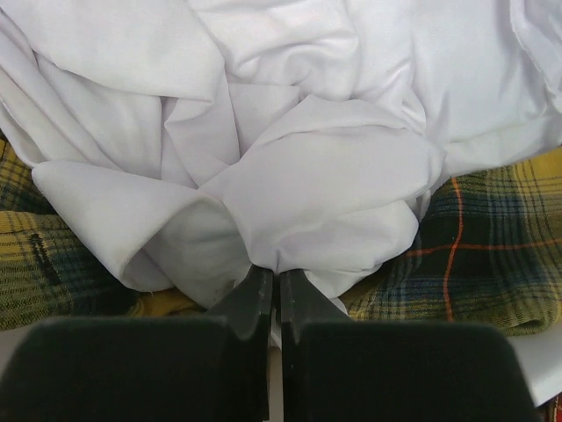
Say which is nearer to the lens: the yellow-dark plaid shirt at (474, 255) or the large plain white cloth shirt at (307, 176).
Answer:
the large plain white cloth shirt
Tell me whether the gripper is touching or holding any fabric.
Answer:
Yes
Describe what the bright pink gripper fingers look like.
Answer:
The gripper fingers are black, not pink.
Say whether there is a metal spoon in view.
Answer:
No
